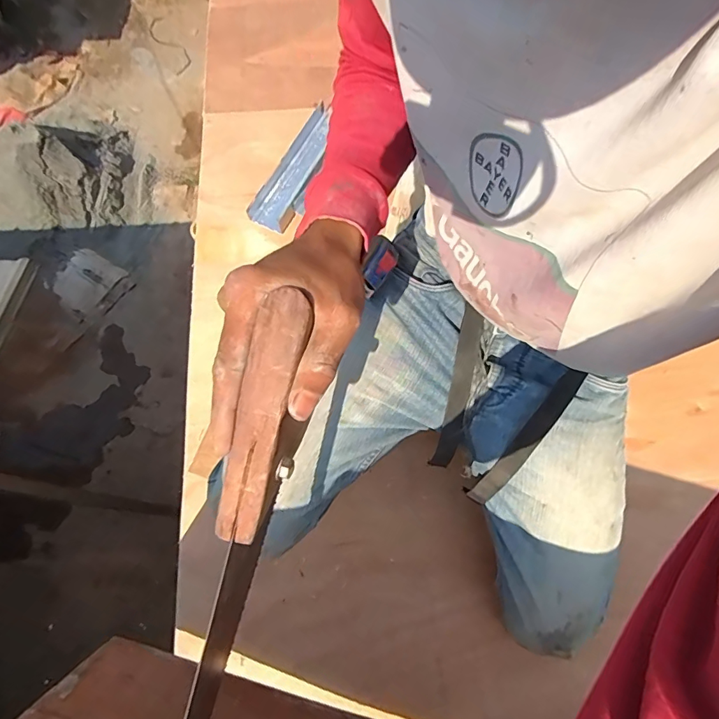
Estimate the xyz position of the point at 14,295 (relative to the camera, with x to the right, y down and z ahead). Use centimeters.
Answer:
(-126.9, -23.6, 162.7)

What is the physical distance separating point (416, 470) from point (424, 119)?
54.1 centimetres

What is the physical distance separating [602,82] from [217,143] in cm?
92.5

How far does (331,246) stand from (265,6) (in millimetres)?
1210

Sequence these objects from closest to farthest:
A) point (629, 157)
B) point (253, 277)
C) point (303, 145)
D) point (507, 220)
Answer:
point (629, 157), point (253, 277), point (507, 220), point (303, 145)

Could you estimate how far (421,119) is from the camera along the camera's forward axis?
315 millimetres

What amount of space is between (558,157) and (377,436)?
13.58 inches

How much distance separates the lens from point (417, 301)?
0.504 m

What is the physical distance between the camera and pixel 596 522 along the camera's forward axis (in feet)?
1.666

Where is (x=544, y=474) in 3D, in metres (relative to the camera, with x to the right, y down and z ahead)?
(0.210, 0.131, 0.502)

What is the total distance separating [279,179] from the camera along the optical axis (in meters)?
0.899

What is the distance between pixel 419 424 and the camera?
20.10 inches

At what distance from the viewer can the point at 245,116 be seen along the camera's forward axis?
0.974 m

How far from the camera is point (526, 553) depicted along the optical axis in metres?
0.530

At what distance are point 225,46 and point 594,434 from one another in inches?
45.01

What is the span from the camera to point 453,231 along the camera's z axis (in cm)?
41.1

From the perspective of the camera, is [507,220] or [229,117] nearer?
[507,220]

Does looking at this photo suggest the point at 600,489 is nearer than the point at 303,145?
Yes

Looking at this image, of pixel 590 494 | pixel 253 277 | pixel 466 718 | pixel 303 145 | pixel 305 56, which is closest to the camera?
pixel 253 277

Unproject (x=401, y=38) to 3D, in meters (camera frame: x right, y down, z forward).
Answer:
(0.026, -0.199, 0.275)

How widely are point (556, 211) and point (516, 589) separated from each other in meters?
0.489

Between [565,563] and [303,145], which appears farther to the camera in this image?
[303,145]

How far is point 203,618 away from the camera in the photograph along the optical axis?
0.632m
